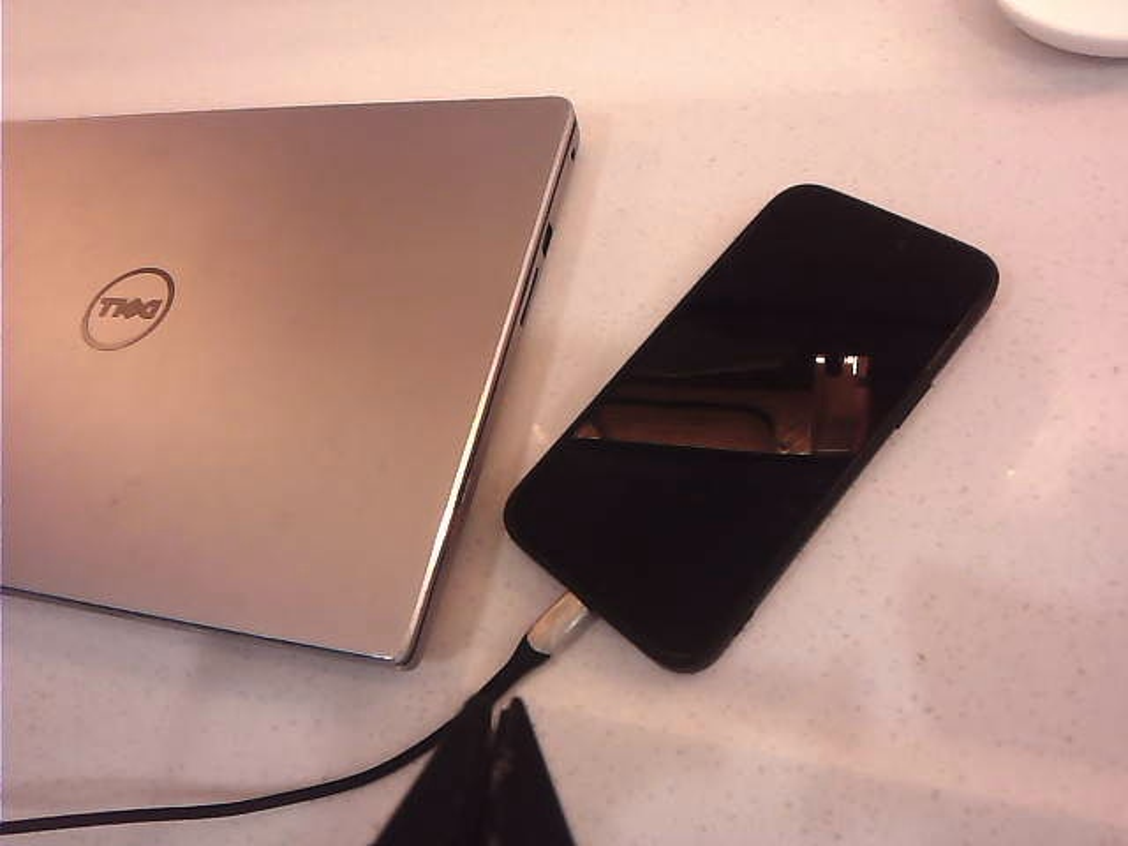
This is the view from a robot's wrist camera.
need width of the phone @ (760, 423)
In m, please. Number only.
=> 0.08
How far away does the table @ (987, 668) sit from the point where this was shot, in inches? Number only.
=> 8
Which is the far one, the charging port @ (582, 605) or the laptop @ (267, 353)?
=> laptop
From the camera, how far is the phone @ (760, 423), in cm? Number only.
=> 24
